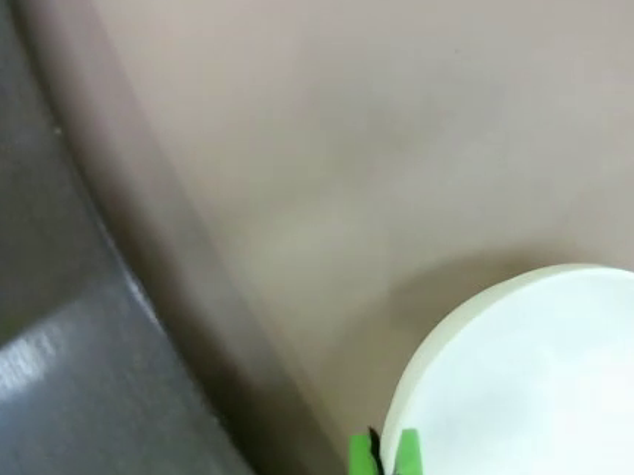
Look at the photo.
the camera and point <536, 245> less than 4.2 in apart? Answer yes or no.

No

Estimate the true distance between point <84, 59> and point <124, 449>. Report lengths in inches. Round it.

My estimate is 5 in.

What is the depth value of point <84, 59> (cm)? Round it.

It's roughly 16 cm from the lens.

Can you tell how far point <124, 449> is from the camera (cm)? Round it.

It's 18 cm away.

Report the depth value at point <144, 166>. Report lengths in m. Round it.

0.17 m or so.

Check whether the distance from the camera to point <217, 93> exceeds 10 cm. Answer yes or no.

Yes

